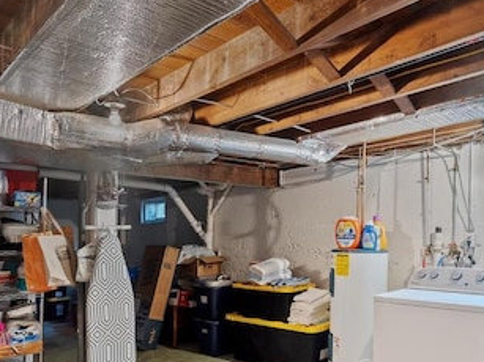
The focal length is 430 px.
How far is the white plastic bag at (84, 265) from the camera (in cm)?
335.0
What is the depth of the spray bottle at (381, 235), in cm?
383.4
